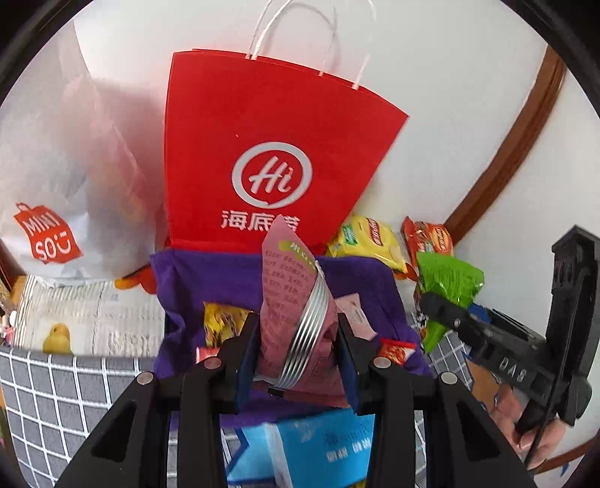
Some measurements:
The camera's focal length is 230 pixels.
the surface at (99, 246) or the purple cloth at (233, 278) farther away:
the purple cloth at (233, 278)
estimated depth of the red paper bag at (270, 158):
211 millimetres
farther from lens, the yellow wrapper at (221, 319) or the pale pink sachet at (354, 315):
the pale pink sachet
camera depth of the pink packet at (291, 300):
92 millimetres
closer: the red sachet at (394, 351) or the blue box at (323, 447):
the blue box
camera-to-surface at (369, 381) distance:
72 millimetres
